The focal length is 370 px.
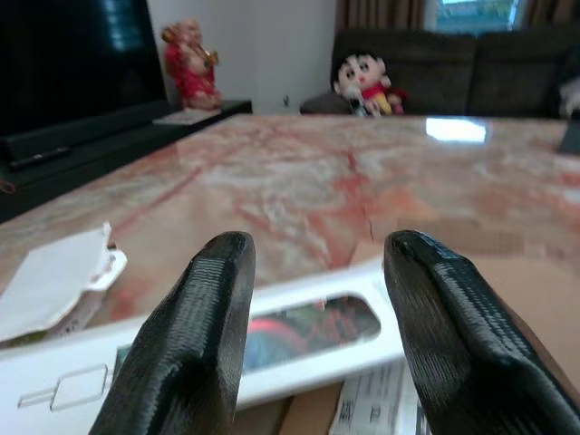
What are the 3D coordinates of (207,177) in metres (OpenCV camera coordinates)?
(-0.124, -0.056, 0.535)

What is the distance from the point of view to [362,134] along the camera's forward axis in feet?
2.33

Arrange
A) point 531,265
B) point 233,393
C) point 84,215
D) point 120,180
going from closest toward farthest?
point 233,393 < point 531,265 < point 84,215 < point 120,180

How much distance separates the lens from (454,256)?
0.08 m

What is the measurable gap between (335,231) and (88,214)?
0.30 m

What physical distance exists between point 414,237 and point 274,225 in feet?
0.99

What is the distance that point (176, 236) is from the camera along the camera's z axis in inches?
15.00

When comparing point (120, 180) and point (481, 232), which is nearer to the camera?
point (481, 232)

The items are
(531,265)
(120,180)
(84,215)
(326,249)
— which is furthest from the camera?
(120,180)

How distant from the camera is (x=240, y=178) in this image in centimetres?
52.6

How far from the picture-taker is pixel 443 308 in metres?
0.07

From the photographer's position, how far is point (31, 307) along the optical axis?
0.26 metres

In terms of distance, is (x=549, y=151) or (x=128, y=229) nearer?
(x=128, y=229)

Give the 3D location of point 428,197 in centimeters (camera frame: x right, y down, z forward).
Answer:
(16.1, -2.2, 43.5)

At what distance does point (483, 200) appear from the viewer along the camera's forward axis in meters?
0.42

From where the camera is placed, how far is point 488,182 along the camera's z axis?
469 mm

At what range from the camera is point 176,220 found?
1.359 ft

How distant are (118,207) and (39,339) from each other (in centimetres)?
24.3

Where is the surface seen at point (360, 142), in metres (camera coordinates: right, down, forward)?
(0.121, -0.130, 0.656)

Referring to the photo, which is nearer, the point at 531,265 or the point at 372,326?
the point at 372,326

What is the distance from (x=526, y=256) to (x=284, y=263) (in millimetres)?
199

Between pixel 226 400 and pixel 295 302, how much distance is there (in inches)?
5.97

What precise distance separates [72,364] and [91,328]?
0.248 feet
